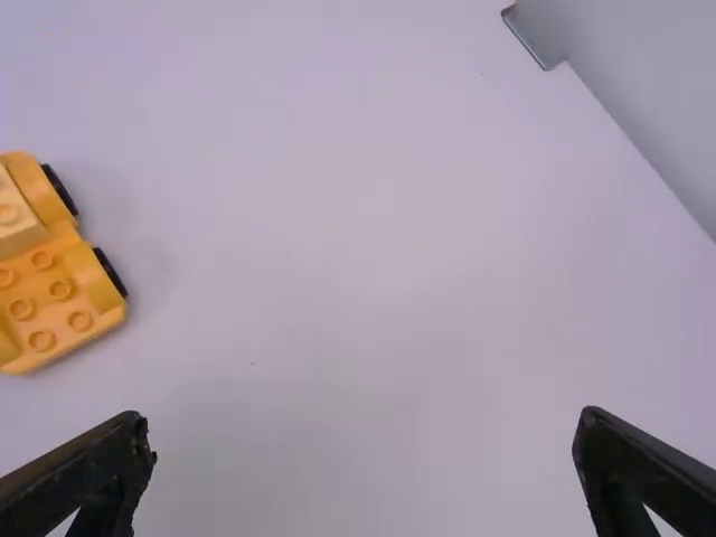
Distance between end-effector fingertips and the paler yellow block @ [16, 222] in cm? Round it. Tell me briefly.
The gap from the gripper tips to the paler yellow block @ [16, 222] is around 17 cm.
